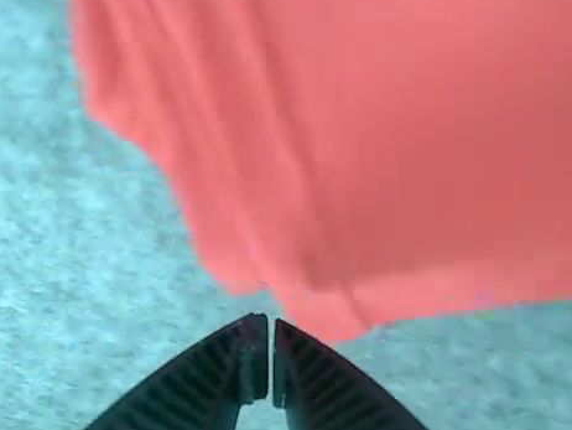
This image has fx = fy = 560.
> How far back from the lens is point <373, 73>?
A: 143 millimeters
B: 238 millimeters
A: 143 millimeters
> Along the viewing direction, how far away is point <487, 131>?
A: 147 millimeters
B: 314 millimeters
A: 147 millimeters
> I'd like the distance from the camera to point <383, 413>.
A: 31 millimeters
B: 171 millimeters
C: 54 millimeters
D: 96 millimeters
D: 96 millimeters
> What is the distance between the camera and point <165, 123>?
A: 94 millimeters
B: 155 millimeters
B: 155 millimeters
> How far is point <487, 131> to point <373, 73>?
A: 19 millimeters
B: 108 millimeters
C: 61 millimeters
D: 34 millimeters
D: 34 millimeters
